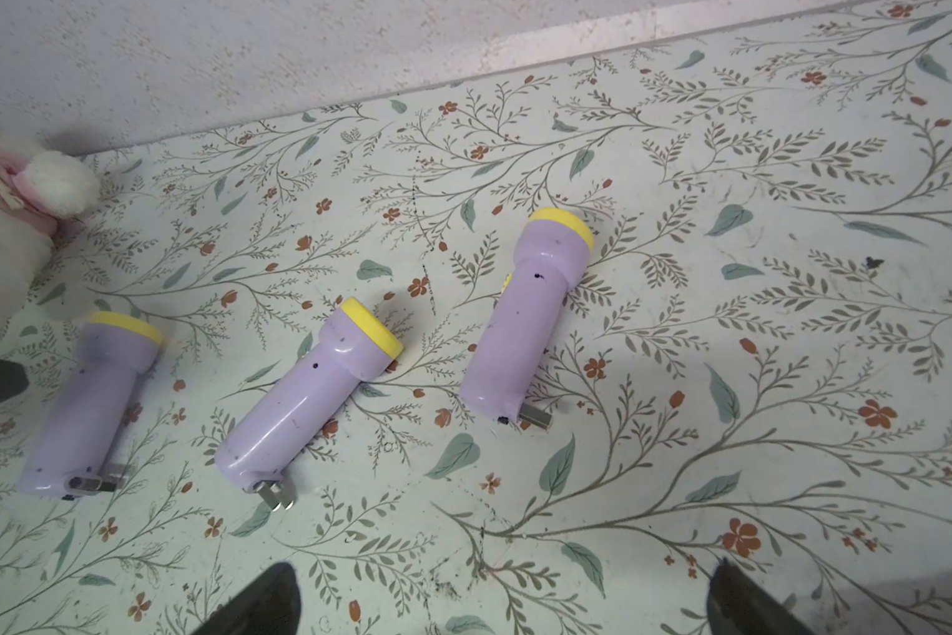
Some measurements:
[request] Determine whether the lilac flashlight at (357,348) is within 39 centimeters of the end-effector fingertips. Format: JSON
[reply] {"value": true}
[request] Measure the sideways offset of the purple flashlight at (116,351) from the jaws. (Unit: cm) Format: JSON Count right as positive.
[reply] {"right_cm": -28.8}
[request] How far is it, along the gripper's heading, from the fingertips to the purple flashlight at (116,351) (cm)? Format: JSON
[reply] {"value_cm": 21.0}
